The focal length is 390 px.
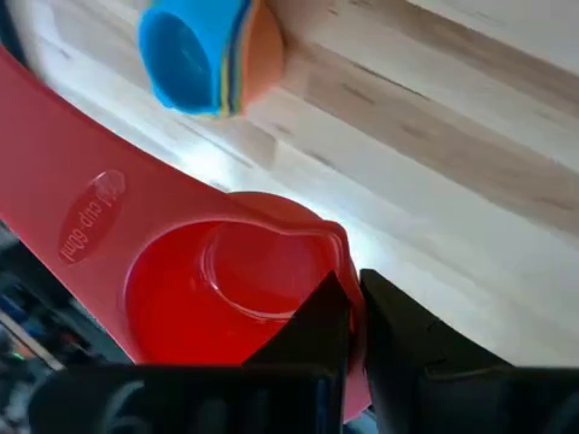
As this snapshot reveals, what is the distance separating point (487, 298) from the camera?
0.286 metres

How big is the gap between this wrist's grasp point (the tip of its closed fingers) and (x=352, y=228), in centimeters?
22.8

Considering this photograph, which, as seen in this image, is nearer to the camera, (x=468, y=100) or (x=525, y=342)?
(x=468, y=100)

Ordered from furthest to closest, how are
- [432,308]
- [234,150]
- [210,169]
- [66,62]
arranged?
[66,62]
[210,169]
[234,150]
[432,308]

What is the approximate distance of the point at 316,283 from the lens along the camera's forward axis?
0.111 meters

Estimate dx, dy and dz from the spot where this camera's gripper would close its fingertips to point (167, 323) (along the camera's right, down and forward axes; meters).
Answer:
(-0.053, 0.010, 0.004)

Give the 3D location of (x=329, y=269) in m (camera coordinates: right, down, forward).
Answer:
(0.010, 0.013, 0.098)

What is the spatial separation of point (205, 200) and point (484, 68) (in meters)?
0.183

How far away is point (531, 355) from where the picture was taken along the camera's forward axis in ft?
0.950

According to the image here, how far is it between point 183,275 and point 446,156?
19.4 cm

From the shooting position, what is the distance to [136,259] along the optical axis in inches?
4.13

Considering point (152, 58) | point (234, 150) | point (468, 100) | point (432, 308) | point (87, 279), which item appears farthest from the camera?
point (234, 150)

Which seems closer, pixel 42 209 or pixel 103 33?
pixel 42 209

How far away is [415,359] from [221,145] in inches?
13.44

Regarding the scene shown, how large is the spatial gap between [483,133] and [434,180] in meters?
0.047

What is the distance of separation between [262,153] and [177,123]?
0.353 feet

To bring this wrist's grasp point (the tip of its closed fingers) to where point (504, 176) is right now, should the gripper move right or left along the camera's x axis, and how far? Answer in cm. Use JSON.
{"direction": "right", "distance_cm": 11.3}

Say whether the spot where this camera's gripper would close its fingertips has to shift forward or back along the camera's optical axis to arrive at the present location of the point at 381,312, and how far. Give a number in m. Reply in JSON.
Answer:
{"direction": "back", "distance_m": 0.030}

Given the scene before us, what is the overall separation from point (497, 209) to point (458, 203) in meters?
0.025

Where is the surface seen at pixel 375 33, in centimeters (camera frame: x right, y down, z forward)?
(5.2, -11.0, 23.0)

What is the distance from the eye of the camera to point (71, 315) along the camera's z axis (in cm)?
337.4

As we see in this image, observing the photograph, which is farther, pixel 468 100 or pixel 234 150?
pixel 234 150

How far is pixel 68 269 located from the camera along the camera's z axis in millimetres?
115

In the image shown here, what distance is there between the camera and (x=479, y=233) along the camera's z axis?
0.855 ft

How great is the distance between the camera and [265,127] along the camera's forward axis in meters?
0.329

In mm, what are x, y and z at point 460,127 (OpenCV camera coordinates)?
(104, -55, 230)

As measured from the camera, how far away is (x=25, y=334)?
10.488 feet
